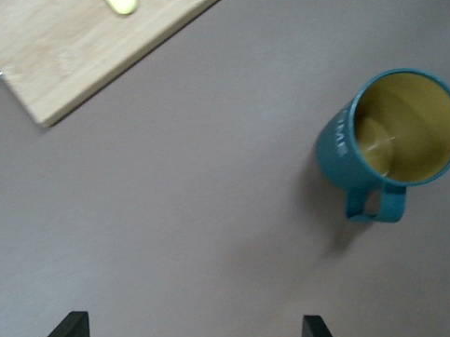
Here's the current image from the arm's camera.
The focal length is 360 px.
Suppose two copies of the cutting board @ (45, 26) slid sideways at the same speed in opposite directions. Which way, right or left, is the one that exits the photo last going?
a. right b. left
a
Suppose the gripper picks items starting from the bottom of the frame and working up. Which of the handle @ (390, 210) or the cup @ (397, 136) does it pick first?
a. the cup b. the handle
b
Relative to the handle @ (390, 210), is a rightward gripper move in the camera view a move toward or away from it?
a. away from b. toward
b
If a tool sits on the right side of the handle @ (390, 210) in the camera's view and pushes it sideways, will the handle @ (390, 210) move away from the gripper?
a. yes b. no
b
